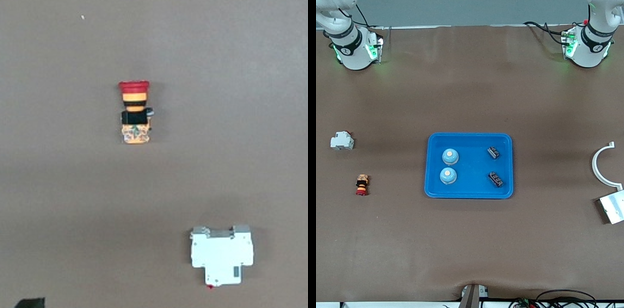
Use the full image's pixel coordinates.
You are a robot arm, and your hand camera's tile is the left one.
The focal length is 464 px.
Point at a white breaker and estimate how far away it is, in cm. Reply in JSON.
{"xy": [222, 256], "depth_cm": 57.9}
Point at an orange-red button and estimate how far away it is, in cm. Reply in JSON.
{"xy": [135, 111], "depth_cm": 57.1}
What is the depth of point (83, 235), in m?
0.61
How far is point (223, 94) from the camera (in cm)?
59.7
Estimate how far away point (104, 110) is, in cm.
59.8
